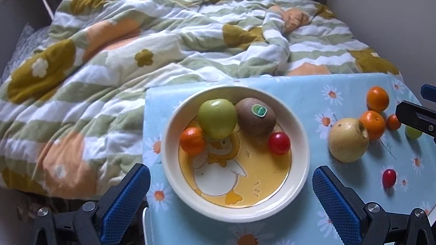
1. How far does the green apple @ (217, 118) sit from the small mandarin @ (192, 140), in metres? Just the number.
0.043
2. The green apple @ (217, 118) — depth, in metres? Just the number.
0.248
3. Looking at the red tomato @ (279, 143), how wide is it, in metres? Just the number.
0.031
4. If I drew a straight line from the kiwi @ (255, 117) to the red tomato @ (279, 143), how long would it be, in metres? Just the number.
0.050
